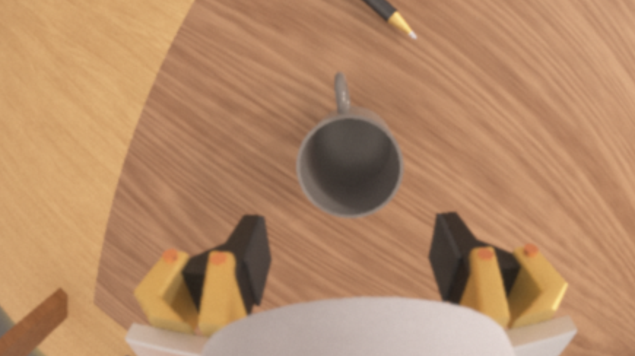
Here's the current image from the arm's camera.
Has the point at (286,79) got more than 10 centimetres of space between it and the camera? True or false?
True.
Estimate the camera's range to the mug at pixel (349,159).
35.0 centimetres.
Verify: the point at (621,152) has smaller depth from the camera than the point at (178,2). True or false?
True.
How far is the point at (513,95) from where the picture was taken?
30.5 centimetres.
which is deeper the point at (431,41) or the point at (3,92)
The point at (3,92).
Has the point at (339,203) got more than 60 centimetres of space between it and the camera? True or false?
False.
